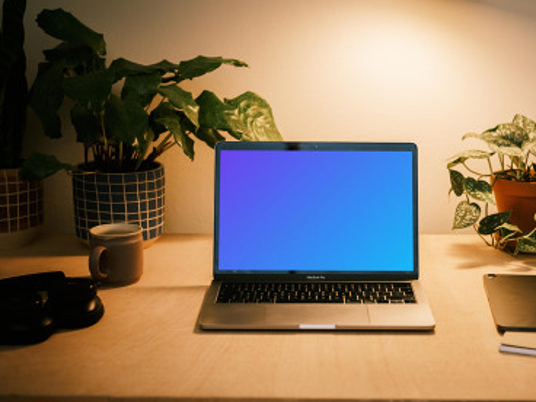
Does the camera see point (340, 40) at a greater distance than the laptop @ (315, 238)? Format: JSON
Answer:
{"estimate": true}
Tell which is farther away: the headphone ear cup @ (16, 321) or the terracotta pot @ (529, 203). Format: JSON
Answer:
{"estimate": "terracotta pot"}
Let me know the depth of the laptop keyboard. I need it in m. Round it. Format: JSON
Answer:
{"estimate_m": 1.4}
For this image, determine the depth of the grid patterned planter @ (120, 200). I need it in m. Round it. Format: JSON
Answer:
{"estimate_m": 1.5}
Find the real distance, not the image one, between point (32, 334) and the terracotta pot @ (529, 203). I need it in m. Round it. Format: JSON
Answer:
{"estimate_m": 0.8}
